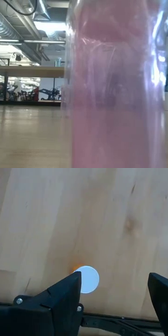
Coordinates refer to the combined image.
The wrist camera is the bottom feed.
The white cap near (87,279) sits 14.7 centimetres from the gripper's fingertips.
